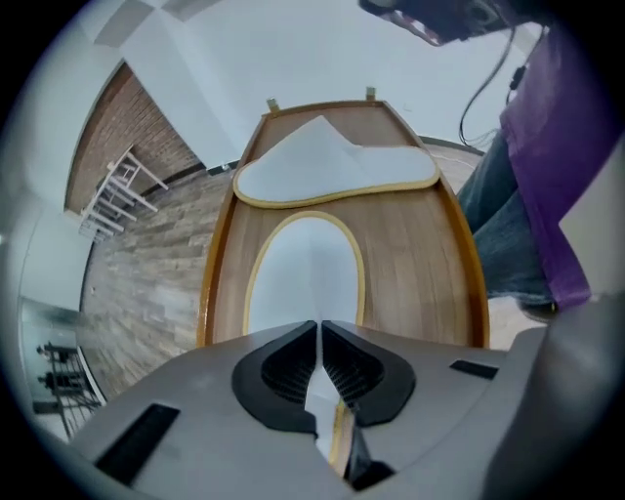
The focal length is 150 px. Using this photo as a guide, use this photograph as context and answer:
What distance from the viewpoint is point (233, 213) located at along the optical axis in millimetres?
175

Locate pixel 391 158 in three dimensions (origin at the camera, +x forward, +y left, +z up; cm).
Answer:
(16.3, -9.7, 11.8)

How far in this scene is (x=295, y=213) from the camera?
0.163 meters

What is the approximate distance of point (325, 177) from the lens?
0.542ft

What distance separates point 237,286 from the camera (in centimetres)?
14.1

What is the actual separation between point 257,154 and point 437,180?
27.7 centimetres

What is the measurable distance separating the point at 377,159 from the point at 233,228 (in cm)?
20.0

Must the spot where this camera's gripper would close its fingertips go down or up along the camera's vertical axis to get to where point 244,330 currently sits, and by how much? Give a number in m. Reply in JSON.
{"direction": "down", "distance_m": 0.026}

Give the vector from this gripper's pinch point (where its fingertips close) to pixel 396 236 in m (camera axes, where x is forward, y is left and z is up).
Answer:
(0.027, -0.073, 0.066)

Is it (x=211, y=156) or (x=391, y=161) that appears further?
(x=211, y=156)

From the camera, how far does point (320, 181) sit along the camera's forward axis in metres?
0.165

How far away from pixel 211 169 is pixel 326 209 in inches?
65.63

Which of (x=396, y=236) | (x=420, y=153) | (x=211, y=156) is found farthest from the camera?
(x=211, y=156)

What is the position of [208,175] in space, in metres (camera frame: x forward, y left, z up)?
(1.287, 1.156, 0.801)

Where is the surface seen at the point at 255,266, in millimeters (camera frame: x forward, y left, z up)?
(144, 62, -17)

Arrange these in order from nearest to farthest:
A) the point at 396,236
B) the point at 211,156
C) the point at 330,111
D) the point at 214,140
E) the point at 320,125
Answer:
the point at 396,236
the point at 320,125
the point at 330,111
the point at 214,140
the point at 211,156

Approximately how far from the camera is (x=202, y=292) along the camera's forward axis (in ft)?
0.434

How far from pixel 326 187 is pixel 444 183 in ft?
0.494

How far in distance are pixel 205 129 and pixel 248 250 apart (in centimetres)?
141.7

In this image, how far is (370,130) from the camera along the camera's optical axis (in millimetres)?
202

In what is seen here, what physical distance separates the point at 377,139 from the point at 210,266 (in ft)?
0.949

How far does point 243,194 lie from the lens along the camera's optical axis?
0.173 metres

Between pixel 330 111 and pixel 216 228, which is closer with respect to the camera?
pixel 216 228

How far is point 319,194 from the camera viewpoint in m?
0.160

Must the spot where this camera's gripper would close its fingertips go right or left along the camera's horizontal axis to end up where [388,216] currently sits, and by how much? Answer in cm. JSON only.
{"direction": "right", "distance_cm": 6.9}

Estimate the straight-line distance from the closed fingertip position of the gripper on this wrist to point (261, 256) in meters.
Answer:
0.088
